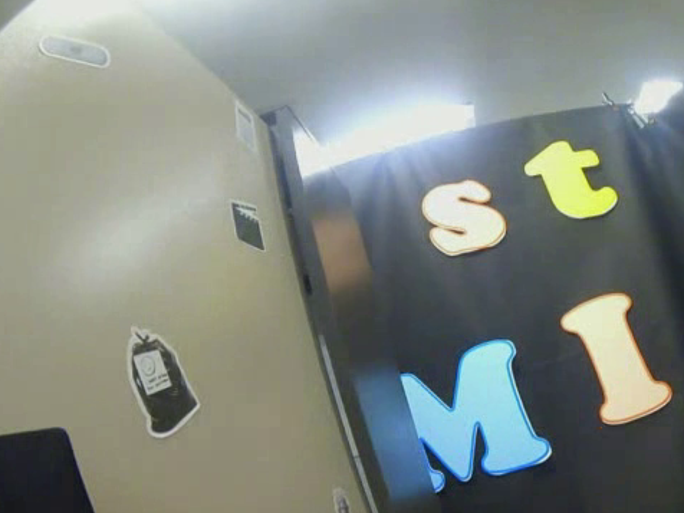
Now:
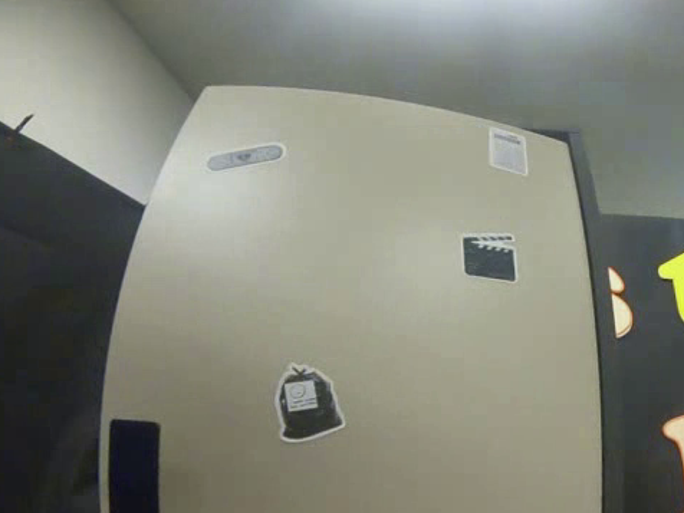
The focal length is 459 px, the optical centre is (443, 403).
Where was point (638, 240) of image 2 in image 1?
[499, 145]
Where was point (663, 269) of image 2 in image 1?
[529, 167]
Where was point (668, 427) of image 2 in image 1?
[566, 320]
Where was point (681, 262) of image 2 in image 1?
[548, 155]
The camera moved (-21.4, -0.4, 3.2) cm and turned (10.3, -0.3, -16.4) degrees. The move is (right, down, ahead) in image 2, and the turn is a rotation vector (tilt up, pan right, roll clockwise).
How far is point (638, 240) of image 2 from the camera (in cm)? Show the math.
Same point in image 1: (499, 145)
Lens distortion: too large to triangulate
Depth by eye: about 118.1 cm
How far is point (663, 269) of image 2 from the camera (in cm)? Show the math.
Same point in image 1: (529, 167)
Lens distortion: too large to triangulate
Depth by eye: about 112.2 cm
